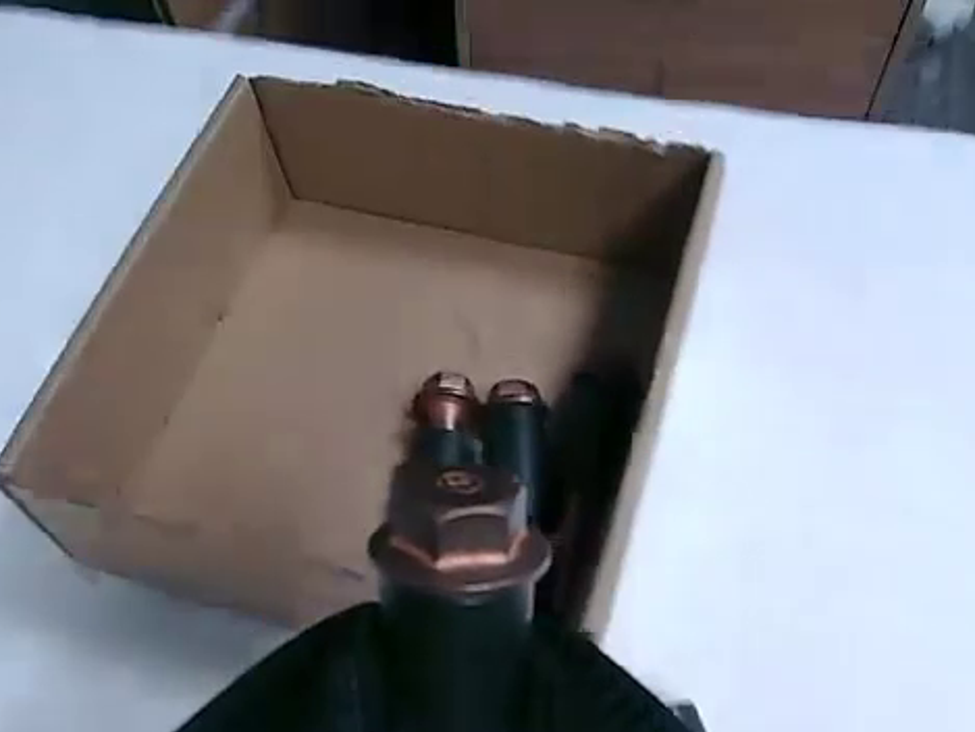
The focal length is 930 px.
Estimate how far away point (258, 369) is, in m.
0.30
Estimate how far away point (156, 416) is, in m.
0.29
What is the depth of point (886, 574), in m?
0.26
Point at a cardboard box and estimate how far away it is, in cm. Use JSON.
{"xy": [344, 244], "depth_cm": 32.7}
